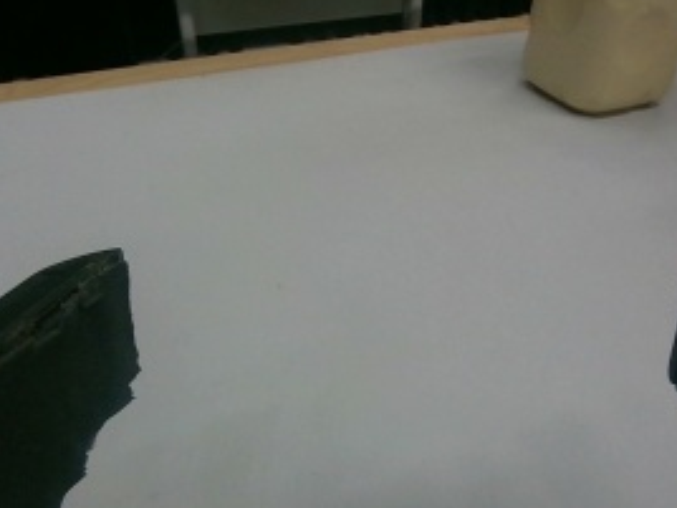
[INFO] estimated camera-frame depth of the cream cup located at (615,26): 321 mm
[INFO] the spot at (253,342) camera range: 208 mm
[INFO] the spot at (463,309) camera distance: 221 mm
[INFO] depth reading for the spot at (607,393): 189 mm
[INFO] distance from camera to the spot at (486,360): 201 mm
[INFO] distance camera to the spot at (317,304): 224 mm
